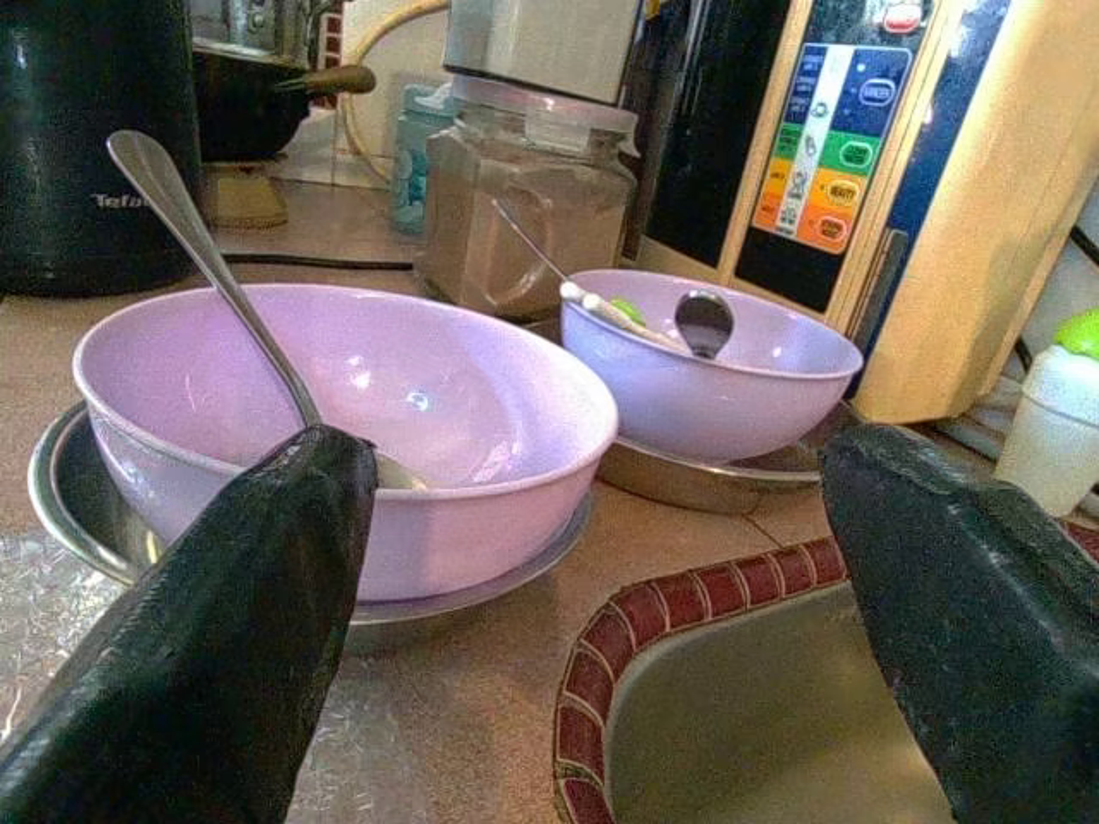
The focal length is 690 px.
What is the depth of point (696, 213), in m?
0.441
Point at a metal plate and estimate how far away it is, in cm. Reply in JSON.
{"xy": [78, 502], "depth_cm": 17.2}
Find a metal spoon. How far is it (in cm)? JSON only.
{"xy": [704, 316], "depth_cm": 23.6}
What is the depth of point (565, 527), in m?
0.197
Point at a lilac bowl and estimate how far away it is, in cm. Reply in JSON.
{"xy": [742, 404], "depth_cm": 27.0}
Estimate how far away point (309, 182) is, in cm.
76.5
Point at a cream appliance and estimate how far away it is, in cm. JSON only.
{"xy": [895, 187], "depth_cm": 32.8}
